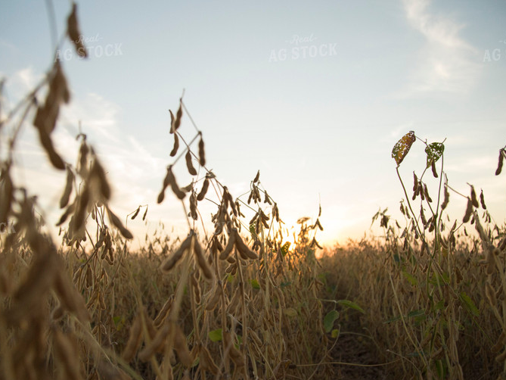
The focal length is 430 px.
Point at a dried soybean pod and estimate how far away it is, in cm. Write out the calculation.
Position in the image: (133, 341)
Opposite edges: (127, 362), (139, 317)
Size in the image = sqrt((139 - 127)**2 + (362 - 317)**2) = 47 px
Actual size ~ 4.4 cm
Depth = focal length * actual size / size in the image = 430 * 4.4 / 47 = 40.3 cm
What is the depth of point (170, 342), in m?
0.409
